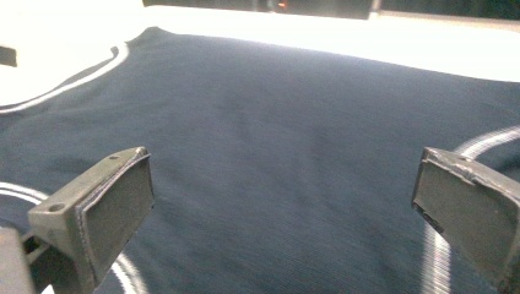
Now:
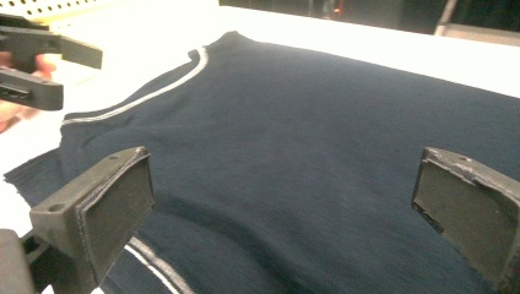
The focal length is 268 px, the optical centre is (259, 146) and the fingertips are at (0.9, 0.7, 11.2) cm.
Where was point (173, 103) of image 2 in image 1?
[94, 92]
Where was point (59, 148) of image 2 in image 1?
out of view
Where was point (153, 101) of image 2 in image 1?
[71, 91]
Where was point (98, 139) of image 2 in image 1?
[15, 127]
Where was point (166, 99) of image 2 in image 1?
[85, 89]
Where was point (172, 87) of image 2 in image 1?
[90, 79]
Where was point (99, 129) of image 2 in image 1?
[15, 118]
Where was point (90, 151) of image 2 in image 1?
[8, 137]
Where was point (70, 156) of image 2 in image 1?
out of view
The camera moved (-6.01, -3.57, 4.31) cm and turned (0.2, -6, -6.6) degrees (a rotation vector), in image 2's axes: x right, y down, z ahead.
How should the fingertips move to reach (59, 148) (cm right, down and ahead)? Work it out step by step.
Match in image 1: out of view, so can't triangulate
Depth by eye ≈ 21.7 cm
Right of the camera ≈ -16.4 cm
Down from the camera ≈ 0.2 cm
From the fingertips = (right, down, depth) − fingertips = (-16.4, 0.2, 21.7) − (0.9, 0.7, 11.2) = (-17.3, -0.5, 10.5) cm
Between the fingers? no
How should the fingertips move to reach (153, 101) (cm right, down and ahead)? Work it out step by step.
Match in image 1: (71, 91)
Lens distortion: small
With the camera's turn undone = (71, 91) rotated by (-0.2, 6, 6.6) degrees = (117, 77)
Parallax in x = 117 − 153 = -36 px
Pixels from centre = 117 − 259 = -142 px
Depth = (focal length × move right − pixels from centre × move ahead) / parallax = (268 × (-6.01) − (-142) × 4.31) / (-36) = (-1610.68 − (-612.02)) / (-36) = -998.66 / (-36) = 27.7 cm
Right of the camera ≈ -11.0 cm
Down from the camera ≈ -4.8 cm
From the fingertips = (right, down, depth) − fingertips = (-11.0, -4.8, 27.7) − (0.9, 0.7, 11.2) = (-11.9, -5.5, 16.5) cm
Between the fingers? no
